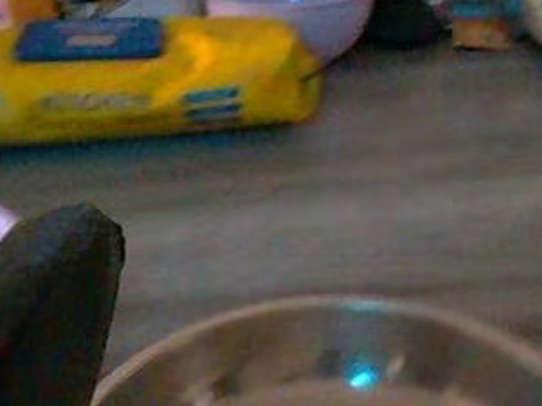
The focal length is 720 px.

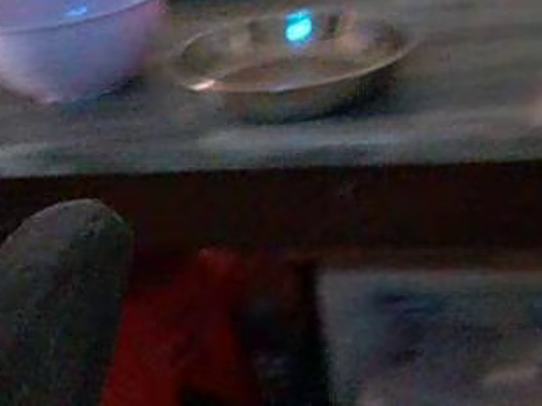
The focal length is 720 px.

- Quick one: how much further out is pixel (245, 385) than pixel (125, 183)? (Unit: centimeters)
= 66.6
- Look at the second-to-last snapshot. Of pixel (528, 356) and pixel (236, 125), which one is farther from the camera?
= pixel (236, 125)
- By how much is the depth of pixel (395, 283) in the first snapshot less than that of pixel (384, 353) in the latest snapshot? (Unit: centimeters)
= 58.1
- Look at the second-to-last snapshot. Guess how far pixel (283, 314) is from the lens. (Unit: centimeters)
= 23.9
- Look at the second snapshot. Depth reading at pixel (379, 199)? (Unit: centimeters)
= 40.3
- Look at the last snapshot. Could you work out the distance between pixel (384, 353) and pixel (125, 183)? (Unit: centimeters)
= 54.4
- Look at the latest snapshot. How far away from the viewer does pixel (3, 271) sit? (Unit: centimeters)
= 7.5
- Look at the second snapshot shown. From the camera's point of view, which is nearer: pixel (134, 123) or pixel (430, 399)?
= pixel (134, 123)
